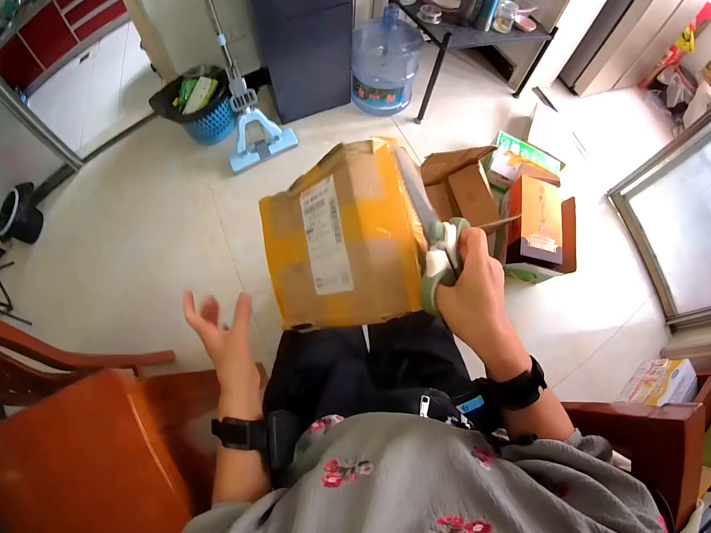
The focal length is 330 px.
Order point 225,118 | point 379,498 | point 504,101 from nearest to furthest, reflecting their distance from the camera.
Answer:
point 379,498
point 225,118
point 504,101

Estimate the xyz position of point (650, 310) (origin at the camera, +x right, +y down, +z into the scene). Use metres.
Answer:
(1.380, 0.229, 1.082)

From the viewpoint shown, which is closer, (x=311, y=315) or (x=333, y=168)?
(x=333, y=168)

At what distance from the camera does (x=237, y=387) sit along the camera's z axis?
0.335 meters

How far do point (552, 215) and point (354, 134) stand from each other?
2.755 ft

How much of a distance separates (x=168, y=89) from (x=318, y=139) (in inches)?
27.67

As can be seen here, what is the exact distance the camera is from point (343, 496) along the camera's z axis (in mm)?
228

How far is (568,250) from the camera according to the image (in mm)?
920

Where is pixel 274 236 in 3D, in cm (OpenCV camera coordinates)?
(-11.1, -4.1, 44.1)

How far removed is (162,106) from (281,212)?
3.416 ft

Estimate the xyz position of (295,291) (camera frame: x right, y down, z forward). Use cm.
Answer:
(-7.8, 3.3, 42.7)

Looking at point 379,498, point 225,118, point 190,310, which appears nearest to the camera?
point 379,498

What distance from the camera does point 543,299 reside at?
3.637ft

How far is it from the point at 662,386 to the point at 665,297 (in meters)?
0.544

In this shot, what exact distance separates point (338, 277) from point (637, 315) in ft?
4.903

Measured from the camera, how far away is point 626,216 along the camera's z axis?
3.806 ft

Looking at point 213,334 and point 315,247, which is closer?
point 213,334

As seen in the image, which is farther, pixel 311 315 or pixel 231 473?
pixel 311 315

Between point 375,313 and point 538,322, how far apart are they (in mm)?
1019

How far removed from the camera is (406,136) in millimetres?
1270

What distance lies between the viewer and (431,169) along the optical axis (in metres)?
1.018

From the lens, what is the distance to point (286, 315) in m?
0.441

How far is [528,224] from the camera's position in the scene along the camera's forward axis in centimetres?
92.5
